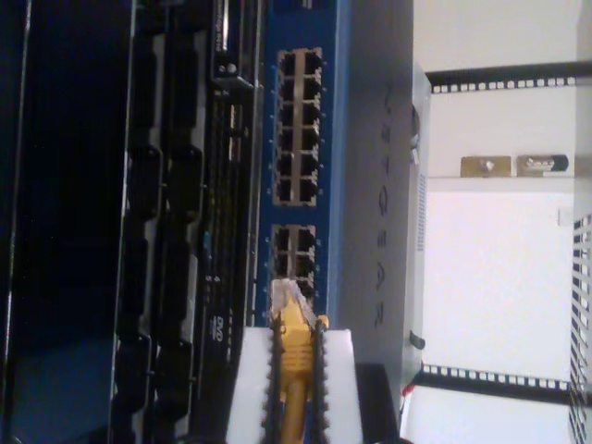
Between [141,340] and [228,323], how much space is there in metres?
0.06

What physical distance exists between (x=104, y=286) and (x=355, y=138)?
18.0cm

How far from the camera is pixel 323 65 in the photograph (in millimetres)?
313

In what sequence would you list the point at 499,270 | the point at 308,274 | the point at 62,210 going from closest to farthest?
the point at 308,274
the point at 62,210
the point at 499,270

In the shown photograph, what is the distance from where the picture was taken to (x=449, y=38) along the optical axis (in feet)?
3.44

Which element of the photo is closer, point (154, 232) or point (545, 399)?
point (154, 232)

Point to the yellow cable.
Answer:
[296,370]

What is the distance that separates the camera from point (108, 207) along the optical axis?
35.3cm

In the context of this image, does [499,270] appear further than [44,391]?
Yes

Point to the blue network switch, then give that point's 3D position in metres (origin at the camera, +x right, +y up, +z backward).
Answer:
(339, 138), at (0.020, 0.046, -0.316)

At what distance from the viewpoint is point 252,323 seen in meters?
0.32

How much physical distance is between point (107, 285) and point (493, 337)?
125.5cm

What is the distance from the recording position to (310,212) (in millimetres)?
312

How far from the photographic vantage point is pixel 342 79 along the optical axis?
1.045 feet

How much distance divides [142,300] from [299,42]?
0.574 ft

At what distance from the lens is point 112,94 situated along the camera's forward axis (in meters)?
0.35

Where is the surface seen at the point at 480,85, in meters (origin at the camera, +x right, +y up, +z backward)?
(0.301, 0.228, -0.962)

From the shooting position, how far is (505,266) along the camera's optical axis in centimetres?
151.7

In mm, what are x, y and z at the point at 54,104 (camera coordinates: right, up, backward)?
(-166, 77, -380)
